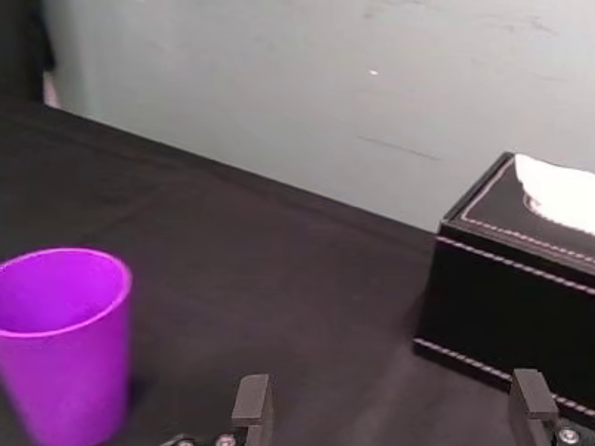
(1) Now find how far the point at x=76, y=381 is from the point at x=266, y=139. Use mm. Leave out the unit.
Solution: 653
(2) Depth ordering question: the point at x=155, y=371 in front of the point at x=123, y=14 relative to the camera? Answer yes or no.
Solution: yes
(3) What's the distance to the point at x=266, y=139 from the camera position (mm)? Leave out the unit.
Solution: 881
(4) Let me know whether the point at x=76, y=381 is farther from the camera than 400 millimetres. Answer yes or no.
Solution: no
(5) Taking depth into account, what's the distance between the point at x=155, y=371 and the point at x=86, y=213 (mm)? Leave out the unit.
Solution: 194
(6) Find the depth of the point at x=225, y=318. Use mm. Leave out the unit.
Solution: 377
